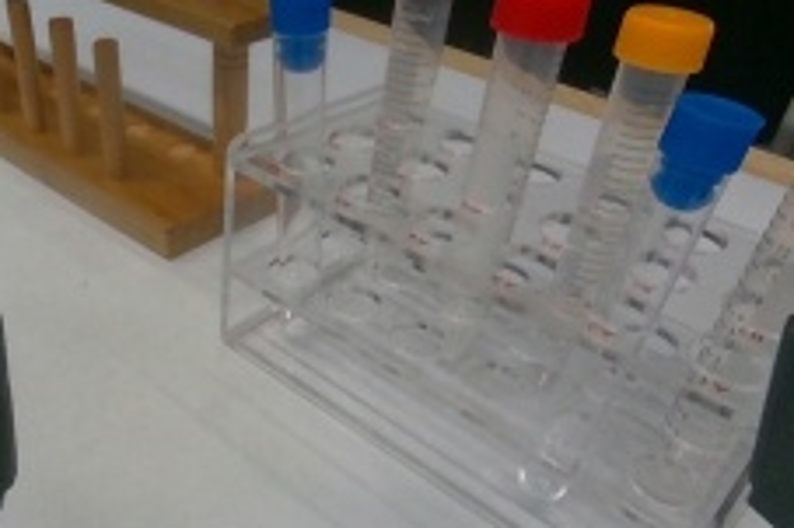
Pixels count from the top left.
Please estimate the real-world length of the blue cap near column 715, row 127, taking its longest visible dimension. Measure in m. -> 0.023 meters
Guess how far the blue cap near column 715, row 127 is from the lens. Measure in m. -> 0.140 meters
How wide does the blue cap near column 715, row 127 measure? Measure in m. -> 0.013 meters
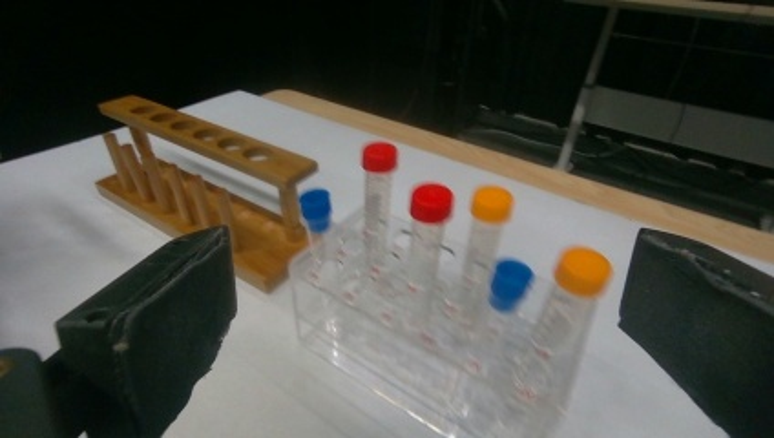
Guess how far the blue cap near column 512, row 278 is from the lens. Measure in m. -> 0.160 meters
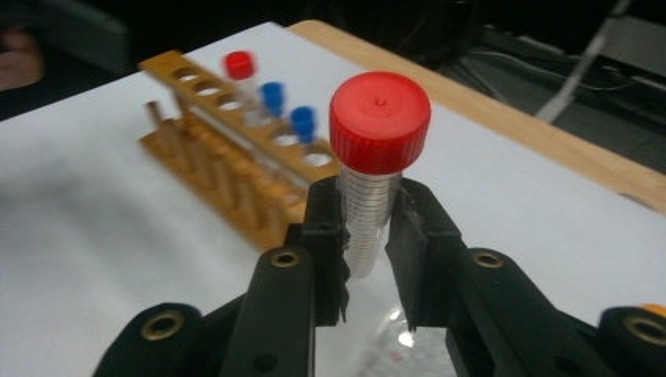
Guess how far the red cap near column 380, row 104 is from the lens. Measure in m. -> 0.057 meters
